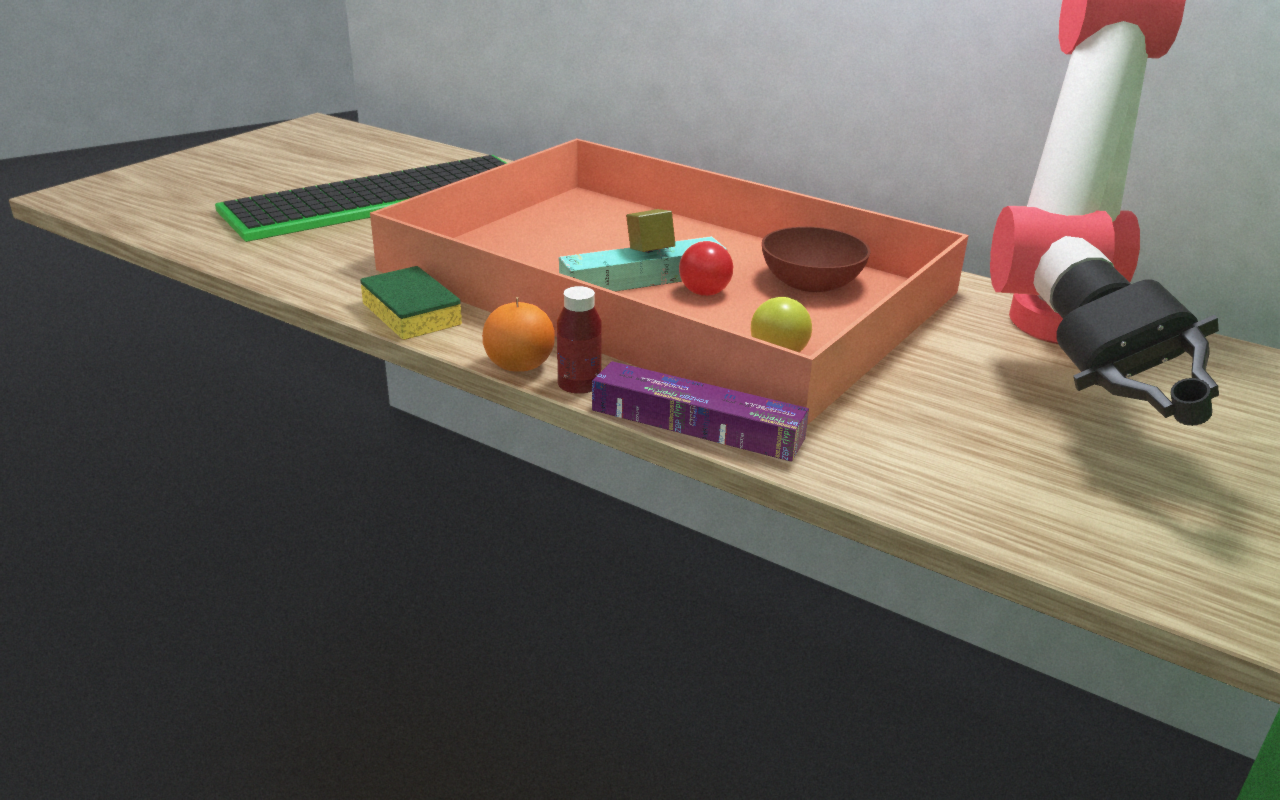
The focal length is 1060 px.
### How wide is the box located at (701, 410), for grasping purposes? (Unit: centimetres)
5.1 cm

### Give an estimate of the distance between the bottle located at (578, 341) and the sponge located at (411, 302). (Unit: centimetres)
23.6 cm

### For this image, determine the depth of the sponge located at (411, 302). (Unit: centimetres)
116.4 cm

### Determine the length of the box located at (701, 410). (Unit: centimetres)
21.0 cm

